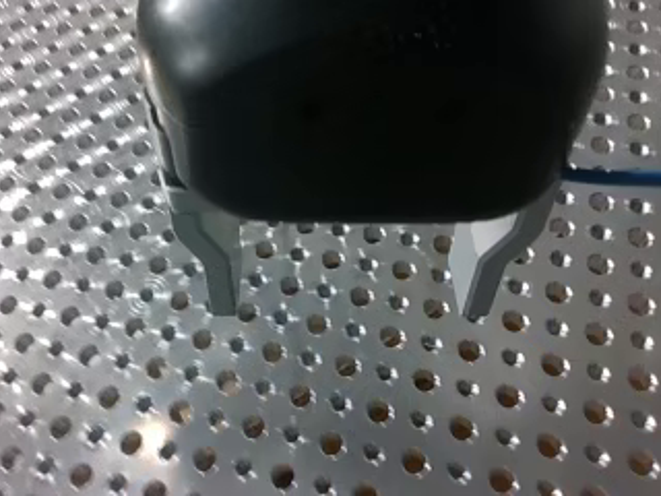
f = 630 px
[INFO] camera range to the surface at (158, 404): 227 mm
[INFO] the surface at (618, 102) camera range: 277 mm
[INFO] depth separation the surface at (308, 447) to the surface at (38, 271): 44 mm
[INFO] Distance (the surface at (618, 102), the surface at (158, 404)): 227 mm
